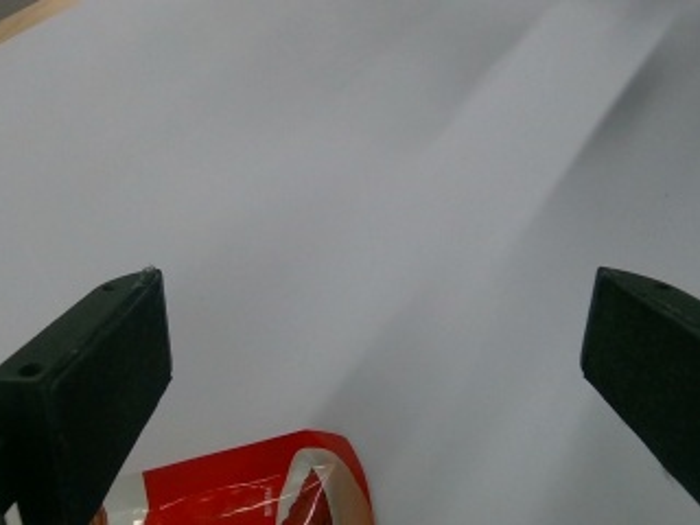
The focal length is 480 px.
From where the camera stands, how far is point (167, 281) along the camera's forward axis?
191mm

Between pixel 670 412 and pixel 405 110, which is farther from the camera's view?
pixel 405 110

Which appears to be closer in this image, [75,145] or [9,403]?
[9,403]

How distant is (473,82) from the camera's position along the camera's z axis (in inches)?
9.83

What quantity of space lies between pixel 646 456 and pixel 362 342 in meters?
0.09

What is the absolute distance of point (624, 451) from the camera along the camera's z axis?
144mm

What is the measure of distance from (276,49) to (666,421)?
271mm

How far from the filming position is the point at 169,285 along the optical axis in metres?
0.19

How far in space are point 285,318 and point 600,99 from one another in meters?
0.18

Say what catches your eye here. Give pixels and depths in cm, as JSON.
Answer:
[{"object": "red packet", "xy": [298, 484], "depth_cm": 13.1}]

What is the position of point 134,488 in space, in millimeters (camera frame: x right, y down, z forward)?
(-65, 68, 138)

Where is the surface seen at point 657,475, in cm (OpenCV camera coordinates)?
(8.8, 6.1, 14.0)

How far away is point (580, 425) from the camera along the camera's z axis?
149 mm

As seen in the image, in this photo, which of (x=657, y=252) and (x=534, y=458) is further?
(x=657, y=252)

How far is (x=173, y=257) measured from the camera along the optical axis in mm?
198

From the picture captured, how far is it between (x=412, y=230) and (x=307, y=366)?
7.1cm

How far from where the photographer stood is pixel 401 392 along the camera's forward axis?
158 mm

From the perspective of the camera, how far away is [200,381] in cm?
16.5
